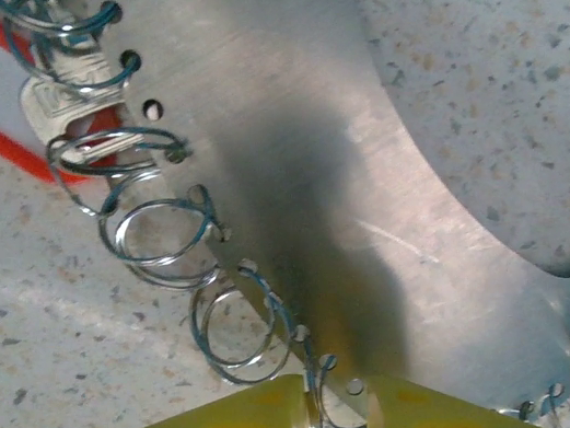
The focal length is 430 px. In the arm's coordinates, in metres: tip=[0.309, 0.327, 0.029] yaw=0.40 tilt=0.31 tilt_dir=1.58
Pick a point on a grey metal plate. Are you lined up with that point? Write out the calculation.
Grey metal plate: pixel (258, 68)
Spot straight below the gripper: (329, 368)
Error right in the image ≈ -0.015 m
Error up in the image ≈ 0.070 m
Image right, in the arm's axes = (cos(yaw), sin(yaw)) = (cos(0.40), sin(0.40)) = (0.921, 0.389)
Image up, in the arm's axes = (-sin(yaw), cos(yaw)) = (-0.389, 0.921)
Move = error right × image right + error up × image up = -0.015 × (0.921, 0.389) + 0.070 × (-0.389, 0.921) = (-0.041, 0.059) m
New position = tip + move = (0.309, 0.327) + (-0.041, 0.059) = (0.268, 0.386) m
Length of the move = √((-0.041)² + 0.059²) = 0.072 m
Lined up (within 0.02 m)? 0.072 ≥ 0.02, so no
